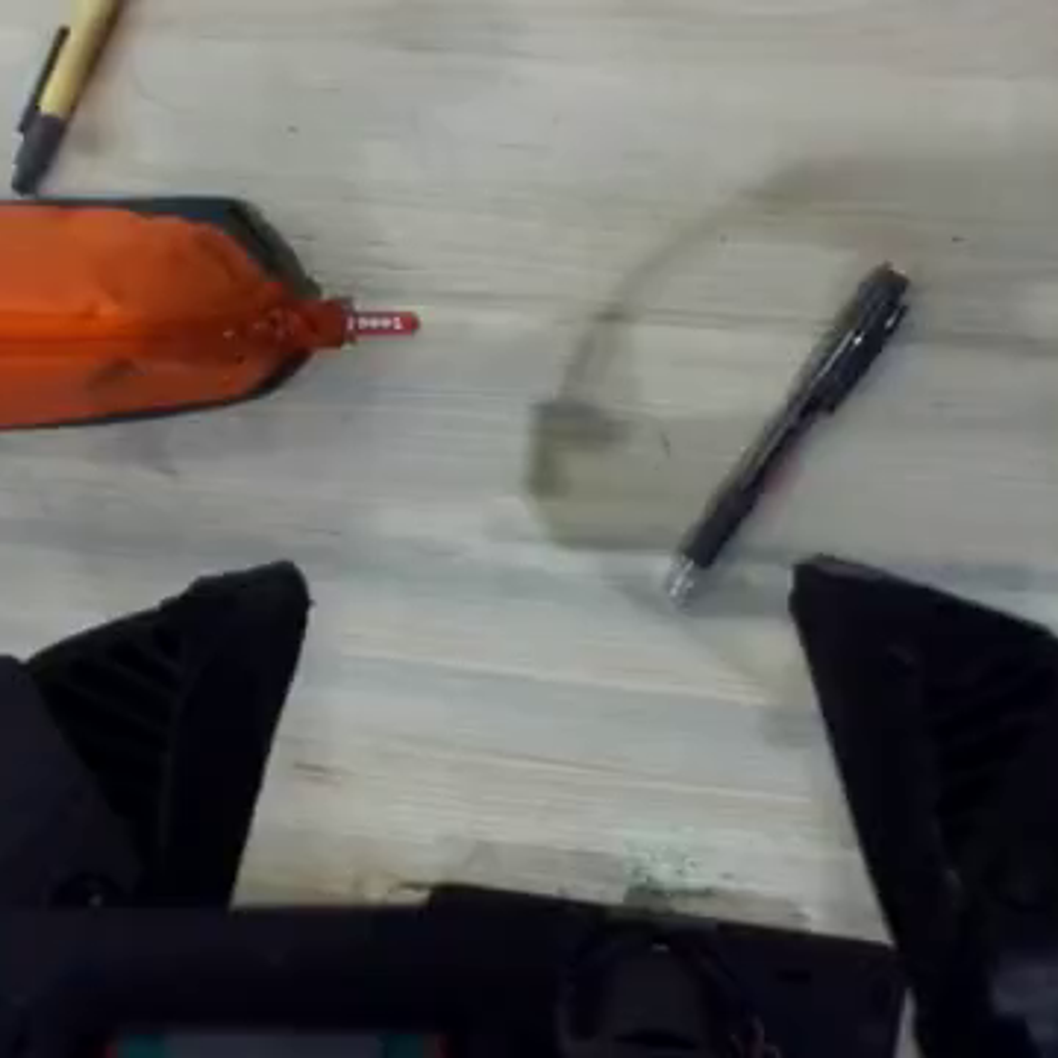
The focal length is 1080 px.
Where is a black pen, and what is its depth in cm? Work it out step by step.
Position in the image: (859, 336)
Endpoints: (670, 599), (901, 276)
Size in pixels = sqrt((901 - 670)^2 + (599 - 276)^2) = 397 px
True size: about 14.5 cm
Depth = focal length * true size / size in pixels = 1080 * 14.5 / 397 = 39.4 cm
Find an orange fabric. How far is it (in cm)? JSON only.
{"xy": [30, 312], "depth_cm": 34.9}
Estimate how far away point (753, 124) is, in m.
0.379
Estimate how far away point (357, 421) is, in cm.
42.3
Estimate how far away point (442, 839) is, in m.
0.459
